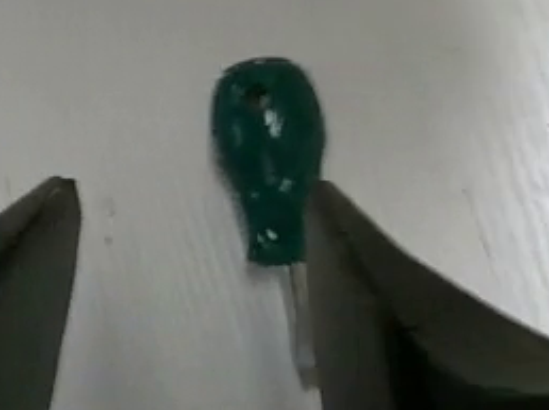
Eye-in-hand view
3D dist pixel 269,323 to pixel 203,338 - 2 cm
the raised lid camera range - No raised lid visible
